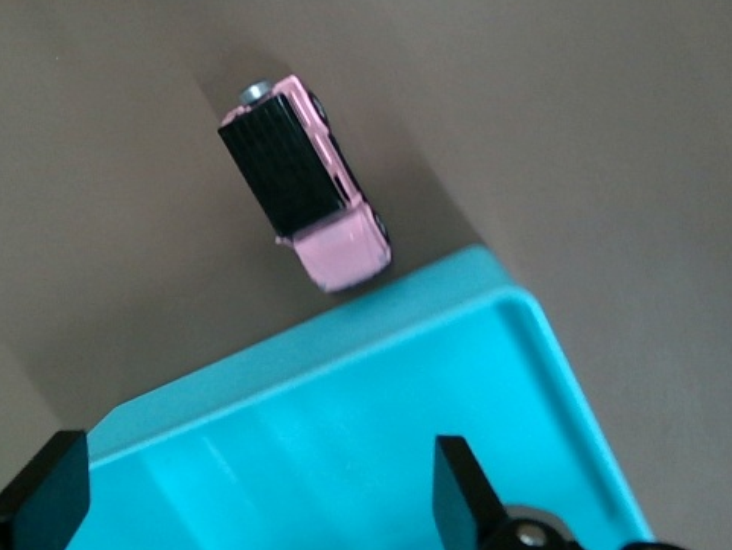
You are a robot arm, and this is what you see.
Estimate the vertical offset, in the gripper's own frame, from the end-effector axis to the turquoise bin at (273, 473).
down by 14.3 centimetres

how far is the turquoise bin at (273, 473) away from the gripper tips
28.4 centimetres

